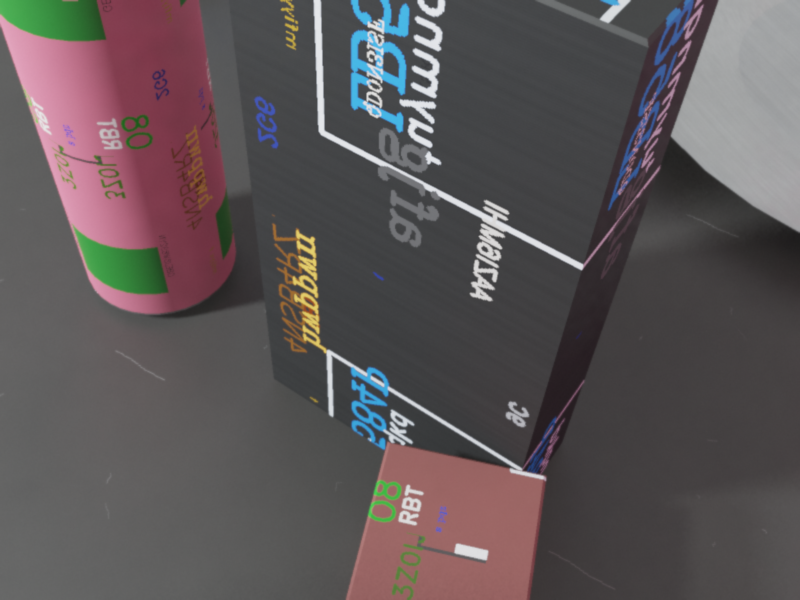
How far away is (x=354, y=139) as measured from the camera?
0.203m

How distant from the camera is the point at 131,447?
0.963 feet

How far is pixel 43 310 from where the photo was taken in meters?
0.326

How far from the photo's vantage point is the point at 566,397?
0.257 meters

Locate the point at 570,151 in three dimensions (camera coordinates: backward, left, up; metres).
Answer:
(-0.168, -0.031, 0.027)

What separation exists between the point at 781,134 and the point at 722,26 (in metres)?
0.073

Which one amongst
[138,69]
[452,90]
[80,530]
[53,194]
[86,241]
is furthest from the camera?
[53,194]

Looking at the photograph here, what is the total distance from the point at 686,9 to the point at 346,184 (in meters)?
0.089

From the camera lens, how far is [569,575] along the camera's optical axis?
0.896 feet

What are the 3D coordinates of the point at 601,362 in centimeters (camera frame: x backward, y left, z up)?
(-32.2, -7.0, -2.2)

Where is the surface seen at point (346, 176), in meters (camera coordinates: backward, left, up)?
(-0.213, 0.012, 0.028)

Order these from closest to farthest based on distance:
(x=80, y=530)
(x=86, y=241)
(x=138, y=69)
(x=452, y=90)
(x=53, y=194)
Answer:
(x=452, y=90), (x=138, y=69), (x=80, y=530), (x=86, y=241), (x=53, y=194)

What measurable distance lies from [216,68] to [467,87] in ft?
0.874

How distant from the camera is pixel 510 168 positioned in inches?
7.08

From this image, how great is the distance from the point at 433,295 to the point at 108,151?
0.350 ft

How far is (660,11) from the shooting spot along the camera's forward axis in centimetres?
14.9

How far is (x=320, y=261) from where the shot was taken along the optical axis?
24.4cm

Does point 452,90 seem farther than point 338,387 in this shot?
No

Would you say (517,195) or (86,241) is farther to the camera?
(86,241)

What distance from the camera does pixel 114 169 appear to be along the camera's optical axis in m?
0.267

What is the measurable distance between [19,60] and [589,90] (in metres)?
0.164

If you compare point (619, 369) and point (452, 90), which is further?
point (619, 369)

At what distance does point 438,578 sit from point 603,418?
0.101 meters
